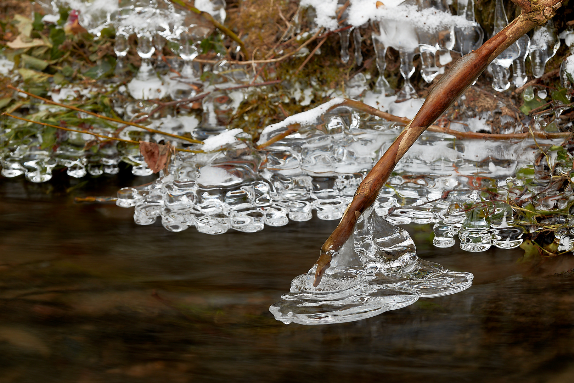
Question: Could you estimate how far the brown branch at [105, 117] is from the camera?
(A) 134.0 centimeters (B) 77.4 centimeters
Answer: B

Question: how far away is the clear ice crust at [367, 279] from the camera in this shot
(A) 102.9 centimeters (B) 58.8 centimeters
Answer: B

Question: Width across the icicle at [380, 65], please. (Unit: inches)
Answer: 0.4 inches.

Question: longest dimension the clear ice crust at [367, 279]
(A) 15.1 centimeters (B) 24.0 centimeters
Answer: A

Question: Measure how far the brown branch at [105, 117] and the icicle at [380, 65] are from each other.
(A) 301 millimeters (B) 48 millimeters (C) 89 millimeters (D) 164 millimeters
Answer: A

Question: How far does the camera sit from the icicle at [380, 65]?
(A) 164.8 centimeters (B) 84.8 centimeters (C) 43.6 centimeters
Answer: B

